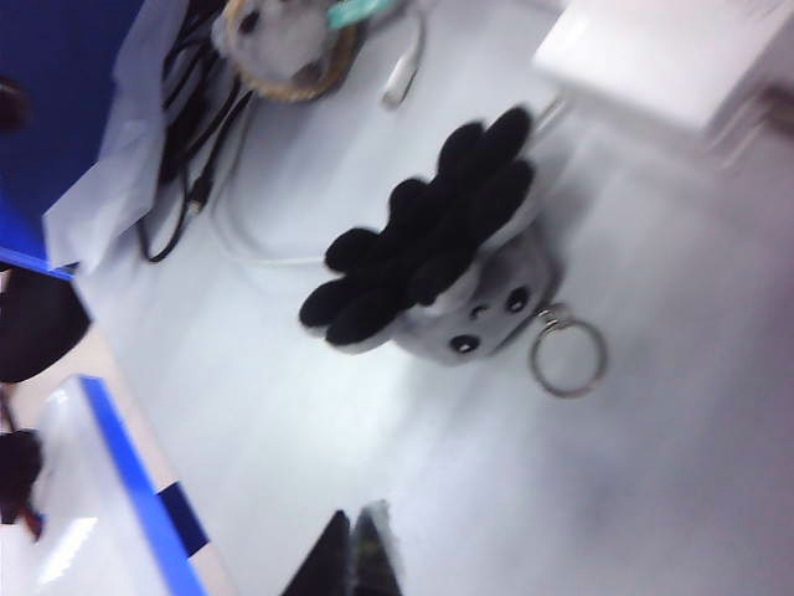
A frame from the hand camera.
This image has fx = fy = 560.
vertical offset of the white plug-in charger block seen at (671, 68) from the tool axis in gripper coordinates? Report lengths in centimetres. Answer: 5.4 cm up.
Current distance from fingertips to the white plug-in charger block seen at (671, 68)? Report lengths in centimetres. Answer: 13.9 cm.
